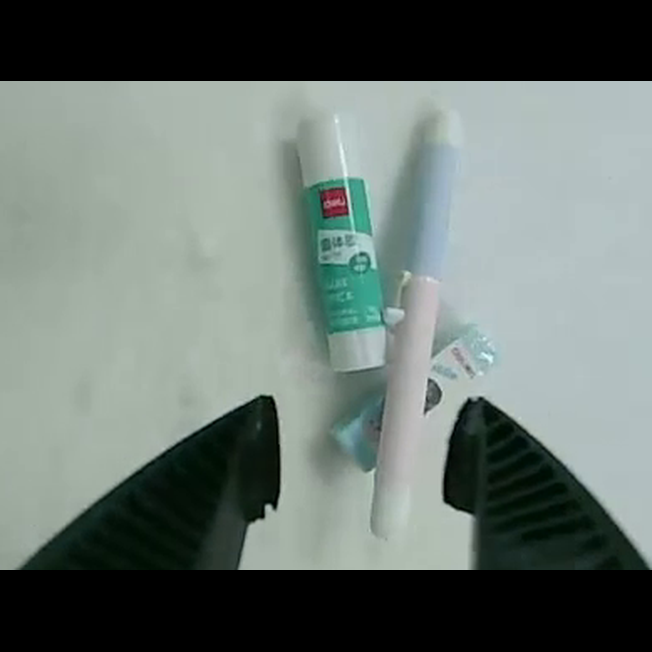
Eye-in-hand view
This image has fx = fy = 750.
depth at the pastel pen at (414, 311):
256 millimetres
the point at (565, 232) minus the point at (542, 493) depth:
175 millimetres
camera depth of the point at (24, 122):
238 millimetres
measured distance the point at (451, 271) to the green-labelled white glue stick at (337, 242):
47 millimetres
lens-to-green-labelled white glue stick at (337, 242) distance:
243 millimetres
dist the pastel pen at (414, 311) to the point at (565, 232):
66 millimetres
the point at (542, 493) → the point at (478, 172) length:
187 millimetres
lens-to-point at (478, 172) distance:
268 millimetres
